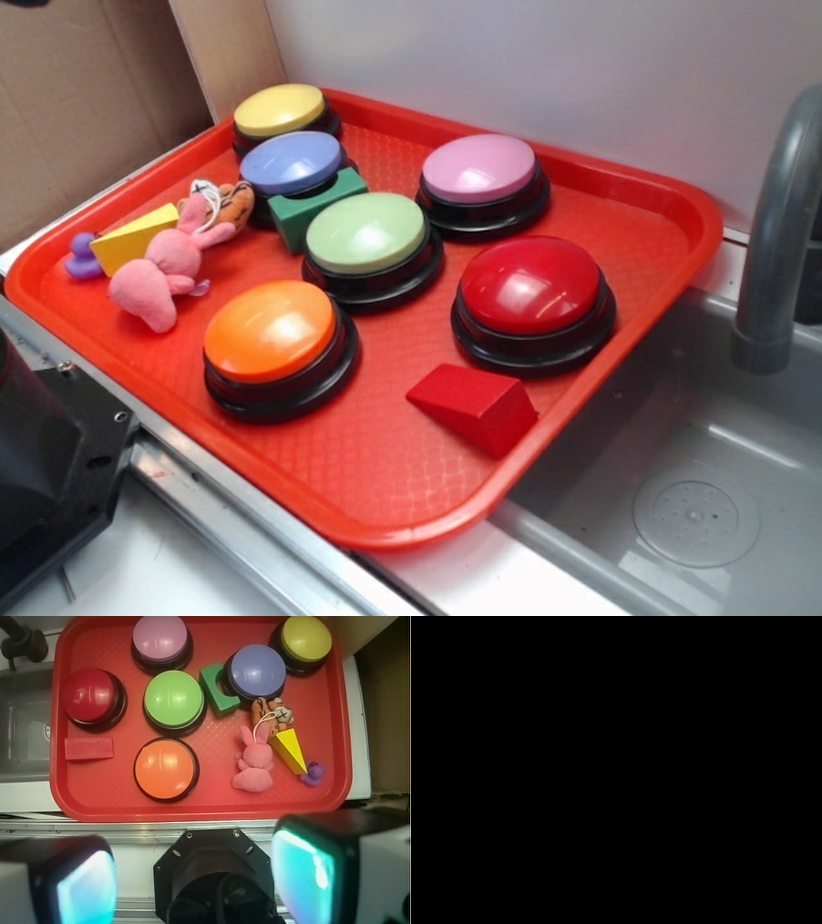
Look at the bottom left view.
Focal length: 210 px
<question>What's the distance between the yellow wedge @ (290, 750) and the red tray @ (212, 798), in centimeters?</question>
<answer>12 cm</answer>
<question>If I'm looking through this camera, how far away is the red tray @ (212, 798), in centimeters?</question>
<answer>29 cm</answer>
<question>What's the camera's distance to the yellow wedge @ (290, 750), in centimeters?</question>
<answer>26 cm</answer>
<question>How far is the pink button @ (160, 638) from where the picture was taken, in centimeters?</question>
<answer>27 cm</answer>
